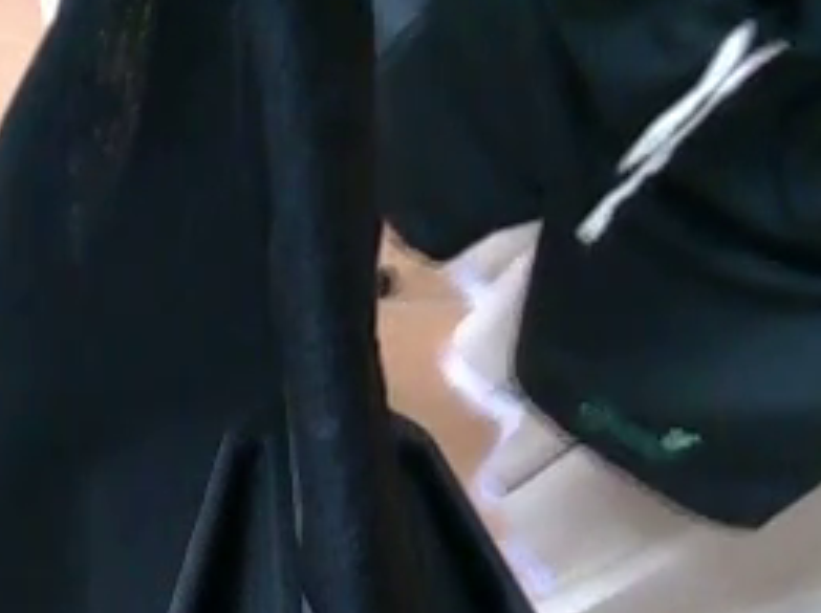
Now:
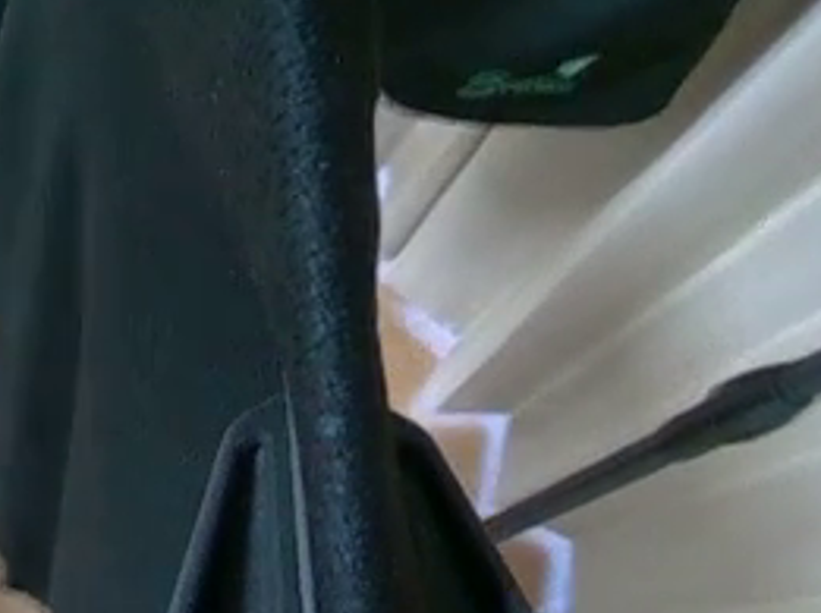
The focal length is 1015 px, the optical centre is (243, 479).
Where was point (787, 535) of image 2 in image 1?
out of view
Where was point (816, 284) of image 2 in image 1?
out of view
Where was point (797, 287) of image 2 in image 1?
out of view
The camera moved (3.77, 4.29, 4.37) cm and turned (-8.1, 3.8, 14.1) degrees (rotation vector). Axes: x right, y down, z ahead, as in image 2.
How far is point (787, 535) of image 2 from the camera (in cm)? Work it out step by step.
Same point in image 1: out of view, so can't triangulate
Depth ≈ 96.3 cm
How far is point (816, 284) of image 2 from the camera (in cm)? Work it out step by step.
Same point in image 1: out of view, so can't triangulate
Depth ≈ 80.2 cm
